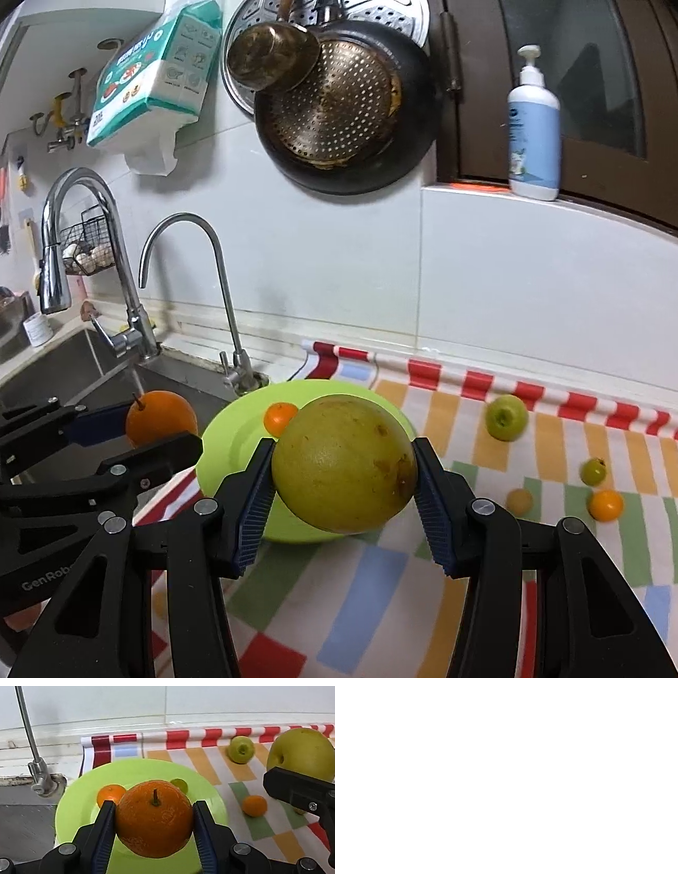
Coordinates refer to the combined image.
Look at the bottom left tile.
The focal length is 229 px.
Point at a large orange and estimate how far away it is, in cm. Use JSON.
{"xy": [154, 831], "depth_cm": 9.5}
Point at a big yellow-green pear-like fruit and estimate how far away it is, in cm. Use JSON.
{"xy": [301, 752], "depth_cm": 11.1}
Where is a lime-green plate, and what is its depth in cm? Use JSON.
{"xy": [141, 873], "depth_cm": 20.9}
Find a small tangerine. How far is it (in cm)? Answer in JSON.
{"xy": [110, 793], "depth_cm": 27.8}
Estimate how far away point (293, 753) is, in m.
0.116
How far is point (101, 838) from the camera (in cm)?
8.7
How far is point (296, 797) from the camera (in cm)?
10.3
